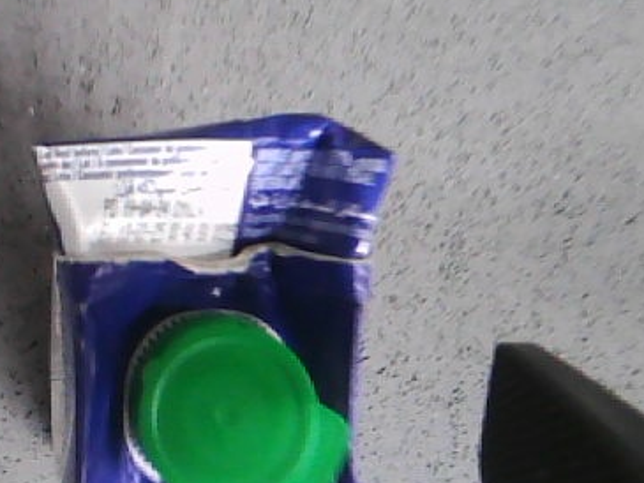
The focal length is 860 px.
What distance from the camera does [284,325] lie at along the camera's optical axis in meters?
0.161

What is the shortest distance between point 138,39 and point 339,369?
25.7 cm

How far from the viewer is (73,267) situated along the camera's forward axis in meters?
0.152

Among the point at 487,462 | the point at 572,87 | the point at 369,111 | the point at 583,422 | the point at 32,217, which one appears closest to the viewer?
the point at 583,422

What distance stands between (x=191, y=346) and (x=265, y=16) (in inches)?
10.71

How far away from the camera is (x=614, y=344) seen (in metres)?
0.396

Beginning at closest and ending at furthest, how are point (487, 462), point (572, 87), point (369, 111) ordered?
1. point (487, 462)
2. point (369, 111)
3. point (572, 87)

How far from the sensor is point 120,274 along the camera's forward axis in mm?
153

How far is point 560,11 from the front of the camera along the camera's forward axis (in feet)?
1.382

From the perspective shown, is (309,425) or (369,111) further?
(369,111)

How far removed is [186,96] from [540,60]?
0.551 ft

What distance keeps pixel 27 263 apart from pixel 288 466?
0.761ft

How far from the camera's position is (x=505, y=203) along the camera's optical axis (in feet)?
1.300

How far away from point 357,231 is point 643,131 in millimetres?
303

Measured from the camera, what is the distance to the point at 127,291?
15.4 cm

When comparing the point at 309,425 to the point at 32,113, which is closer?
the point at 309,425

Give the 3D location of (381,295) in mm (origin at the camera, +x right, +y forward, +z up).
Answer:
(25, 375, -23)

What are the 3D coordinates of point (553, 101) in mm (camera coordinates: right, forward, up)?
(106, 412, 65)

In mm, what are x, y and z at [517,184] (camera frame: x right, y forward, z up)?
(87, 399, 26)

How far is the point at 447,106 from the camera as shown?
0.398 m

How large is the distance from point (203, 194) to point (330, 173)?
2.4cm

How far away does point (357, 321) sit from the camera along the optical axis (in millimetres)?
152

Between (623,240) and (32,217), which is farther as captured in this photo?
(623,240)
